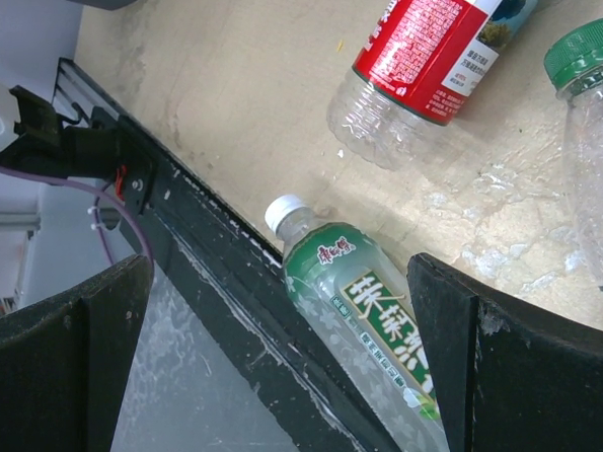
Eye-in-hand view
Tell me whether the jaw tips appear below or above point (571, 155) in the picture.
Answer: below
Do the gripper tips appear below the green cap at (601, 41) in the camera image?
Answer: yes
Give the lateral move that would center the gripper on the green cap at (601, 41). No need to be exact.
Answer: 126 mm right
